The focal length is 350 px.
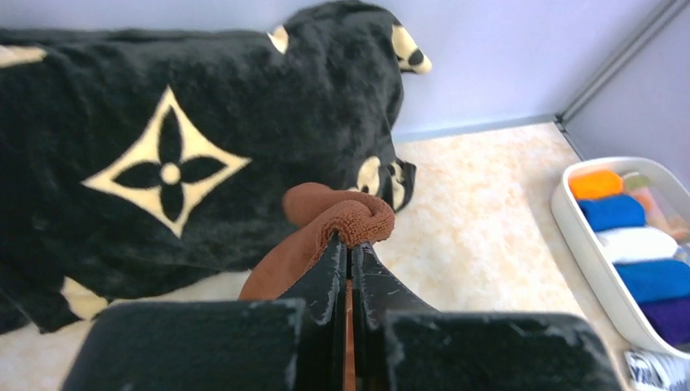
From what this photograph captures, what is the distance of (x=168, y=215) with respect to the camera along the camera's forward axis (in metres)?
0.387

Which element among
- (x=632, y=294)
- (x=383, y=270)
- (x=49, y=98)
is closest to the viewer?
(x=383, y=270)

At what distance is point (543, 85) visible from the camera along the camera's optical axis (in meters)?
0.765

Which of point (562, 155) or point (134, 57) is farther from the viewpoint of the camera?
point (562, 155)

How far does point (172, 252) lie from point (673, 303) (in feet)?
2.546

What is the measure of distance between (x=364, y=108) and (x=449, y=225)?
0.319 m

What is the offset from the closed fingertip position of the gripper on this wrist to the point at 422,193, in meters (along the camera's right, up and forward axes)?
(0.139, 0.023, 0.530)

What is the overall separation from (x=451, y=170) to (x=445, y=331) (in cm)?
71.3

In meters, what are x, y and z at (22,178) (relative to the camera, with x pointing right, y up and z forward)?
(-0.305, 0.015, 0.323)

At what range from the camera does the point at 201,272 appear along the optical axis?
1.624 feet

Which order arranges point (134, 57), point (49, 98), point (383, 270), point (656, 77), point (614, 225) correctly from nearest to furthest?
1. point (383, 270)
2. point (49, 98)
3. point (134, 57)
4. point (614, 225)
5. point (656, 77)

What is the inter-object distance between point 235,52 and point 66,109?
0.173 metres

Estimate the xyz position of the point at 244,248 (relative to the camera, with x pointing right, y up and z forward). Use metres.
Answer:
(-0.143, -0.072, 0.472)

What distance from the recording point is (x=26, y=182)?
0.325 m

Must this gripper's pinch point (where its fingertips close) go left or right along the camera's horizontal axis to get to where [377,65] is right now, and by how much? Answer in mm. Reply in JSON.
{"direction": "right", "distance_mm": 34}

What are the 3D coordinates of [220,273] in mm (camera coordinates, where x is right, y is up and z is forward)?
(-197, -118, 531)

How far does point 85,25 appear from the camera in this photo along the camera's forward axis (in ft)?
1.290

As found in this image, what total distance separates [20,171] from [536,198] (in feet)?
2.606

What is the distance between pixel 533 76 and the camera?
28.66 inches

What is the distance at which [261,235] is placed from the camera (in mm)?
457

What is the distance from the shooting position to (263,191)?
1.340 feet

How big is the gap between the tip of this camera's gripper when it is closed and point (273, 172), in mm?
270

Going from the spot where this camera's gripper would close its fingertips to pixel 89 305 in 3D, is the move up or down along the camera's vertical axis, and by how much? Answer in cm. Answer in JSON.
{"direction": "down", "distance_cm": 12.0}

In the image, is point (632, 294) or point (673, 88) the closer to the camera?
point (632, 294)

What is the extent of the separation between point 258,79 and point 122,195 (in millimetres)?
186

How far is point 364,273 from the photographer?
9.8cm

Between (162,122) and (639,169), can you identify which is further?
(639,169)
